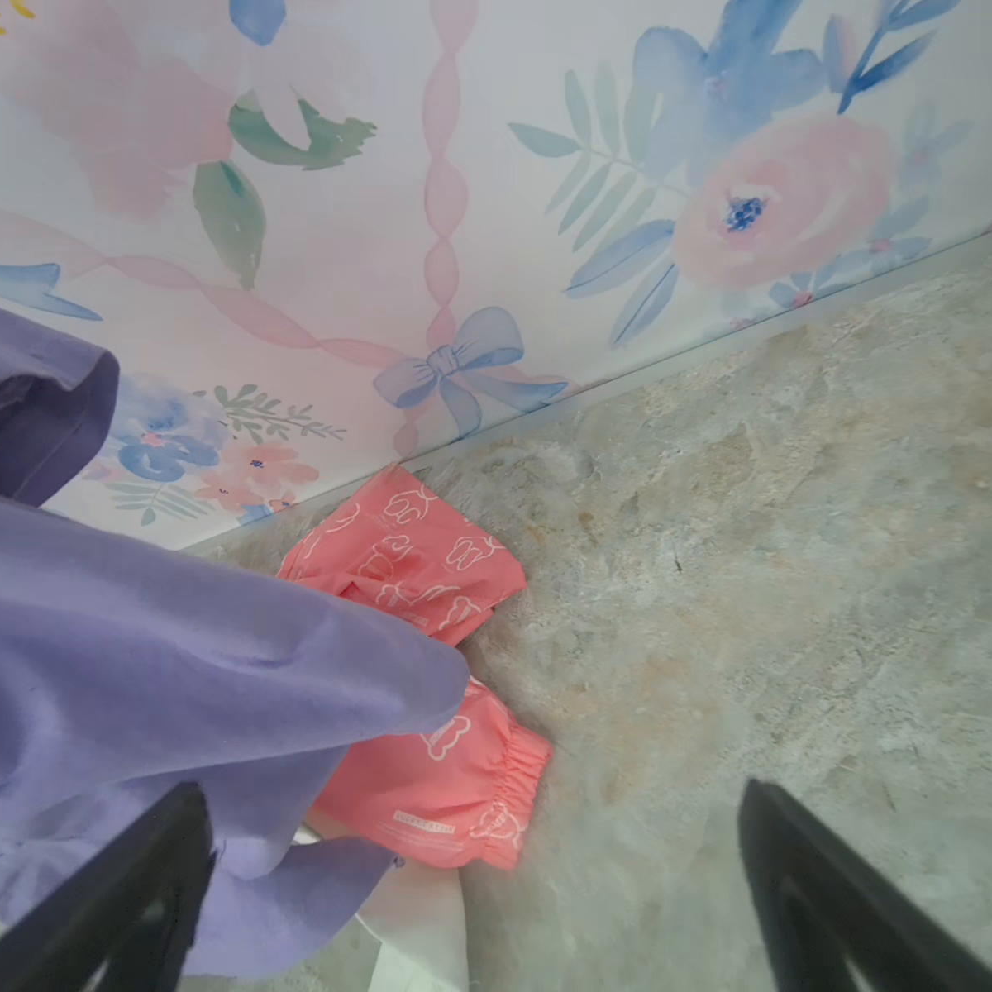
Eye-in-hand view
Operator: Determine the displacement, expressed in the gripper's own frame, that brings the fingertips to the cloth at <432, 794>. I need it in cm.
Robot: 2.6 cm to the left, 23.1 cm down and 17.5 cm forward
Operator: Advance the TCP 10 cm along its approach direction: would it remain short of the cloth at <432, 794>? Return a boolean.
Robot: True
